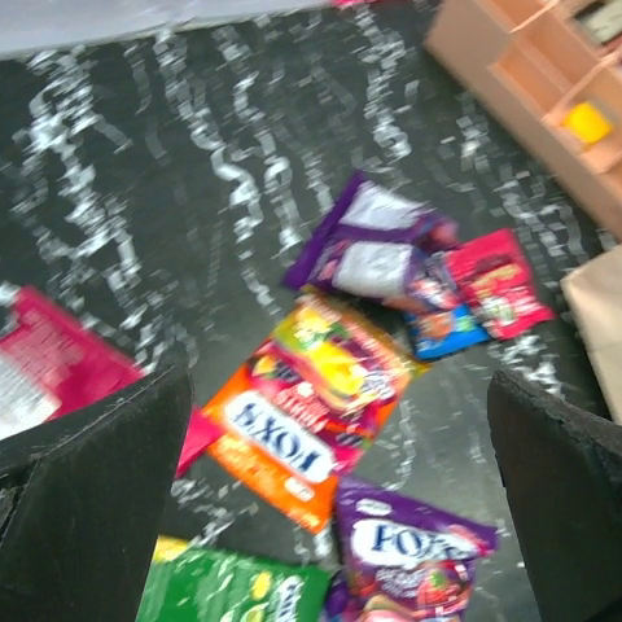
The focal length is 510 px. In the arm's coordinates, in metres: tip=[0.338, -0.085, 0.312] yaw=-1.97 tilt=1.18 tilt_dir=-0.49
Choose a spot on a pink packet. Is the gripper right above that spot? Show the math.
Pink packet: pixel (51, 368)
Where the gripper would land: (266, 436)
Error right in the image ≈ -0.163 m
Error up in the image ≈ 0.043 m
Image right, in the arm's axes = (cos(yaw), sin(yaw)) = (cos(-1.97), sin(-1.97)) = (-0.389, -0.921)
Image up, in the arm's axes = (-sin(yaw), cos(yaw)) = (0.921, -0.389)
Move = error right · image right + error up · image up = -0.163 · (-0.389, -0.921) + 0.043 · (0.921, -0.389) = (0.103, 0.133) m
New position = tip + move = (0.338, -0.085) + (0.103, 0.133) = (0.441, 0.048) m
Distance to move = √(0.103² + 0.133²) = 0.168 m
Lined up (within 0.02 m)? 0.168 ≥ 0.02, so no
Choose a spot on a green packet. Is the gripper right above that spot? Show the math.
Green packet: pixel (195, 583)
Where the gripper would land: (266, 436)
Error right in the image ≈ -0.048 m
Error up in the image ≈ -0.108 m
Image right, in the arm's axes = (cos(yaw), sin(yaw)) = (cos(-1.97), sin(-1.97)) = (-0.389, -0.921)
Image up, in the arm's axes = (-sin(yaw), cos(yaw)) = (0.921, -0.389)
Move = error right · image right + error up · image up = -0.048 · (-0.389, -0.921) + (-0.108) · (0.921, -0.389) = (-0.081, 0.086) m
New position = tip + move = (0.338, -0.085) + (-0.081, 0.086) = (0.257, 0.001) m
Distance to move = √((-0.081)² + 0.086²) = 0.118 m
Lined up (within 0.02 m)? 0.118 ≥ 0.02, so no
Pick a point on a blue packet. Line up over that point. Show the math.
Blue packet: pixel (428, 327)
Where the gripper would land: (266, 436)
Error right in the image ≈ 0.140 m
Error up in the image ≈ 0.099 m
Image right, in the arm's axes = (cos(yaw), sin(yaw)) = (cos(-1.97), sin(-1.97)) = (-0.389, -0.921)
Image up, in the arm's axes = (-sin(yaw), cos(yaw)) = (0.921, -0.389)
Move = error right · image right + error up · image up = 0.140 · (-0.389, -0.921) + 0.099 · (0.921, -0.389) = (0.037, -0.167) m
New position = tip + move = (0.338, -0.085) + (0.037, -0.167) = (0.375, -0.252) m
Distance to move = √(0.037² + (-0.167)²) = 0.171 m
Lined up already (within 0.02 m)? 0.171 ≥ 0.02, so no
